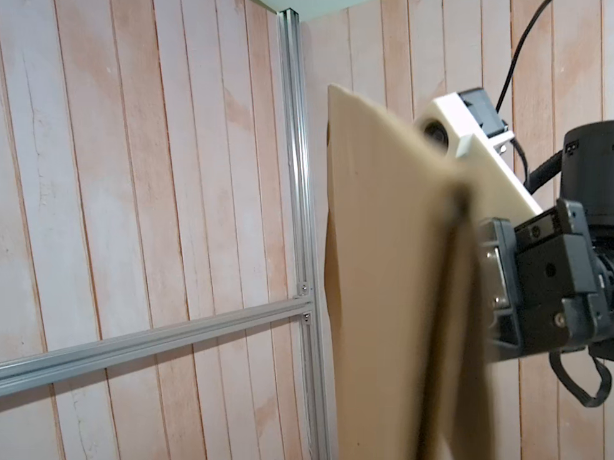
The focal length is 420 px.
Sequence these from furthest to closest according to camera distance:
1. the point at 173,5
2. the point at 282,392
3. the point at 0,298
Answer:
the point at 282,392, the point at 173,5, the point at 0,298

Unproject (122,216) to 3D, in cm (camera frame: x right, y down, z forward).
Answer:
(-25.6, -1.1, 67.3)

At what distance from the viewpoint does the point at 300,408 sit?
89.7 centimetres

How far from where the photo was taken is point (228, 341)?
781 mm

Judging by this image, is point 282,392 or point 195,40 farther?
point 282,392

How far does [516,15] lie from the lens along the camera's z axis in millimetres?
711

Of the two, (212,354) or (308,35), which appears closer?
(212,354)

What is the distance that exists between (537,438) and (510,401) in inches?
2.96

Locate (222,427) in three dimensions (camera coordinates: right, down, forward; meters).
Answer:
(-0.144, 0.328, 0.743)

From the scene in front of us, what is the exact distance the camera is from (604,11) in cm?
63.1

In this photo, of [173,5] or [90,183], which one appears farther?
[173,5]

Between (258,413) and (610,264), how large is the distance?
727 millimetres

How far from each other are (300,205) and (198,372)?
38.0 cm

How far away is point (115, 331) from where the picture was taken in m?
0.641

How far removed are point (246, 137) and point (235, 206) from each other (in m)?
0.130

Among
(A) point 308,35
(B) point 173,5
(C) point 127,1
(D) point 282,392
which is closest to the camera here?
(C) point 127,1

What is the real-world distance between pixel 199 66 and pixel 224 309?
394 millimetres

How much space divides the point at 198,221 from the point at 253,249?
125 millimetres

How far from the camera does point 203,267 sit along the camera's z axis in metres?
0.764

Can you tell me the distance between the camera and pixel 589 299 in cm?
16.6

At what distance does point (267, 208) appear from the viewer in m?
0.886

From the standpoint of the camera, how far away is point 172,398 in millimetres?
683

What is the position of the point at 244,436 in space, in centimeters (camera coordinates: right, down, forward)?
(-11.3, 36.3, 77.7)
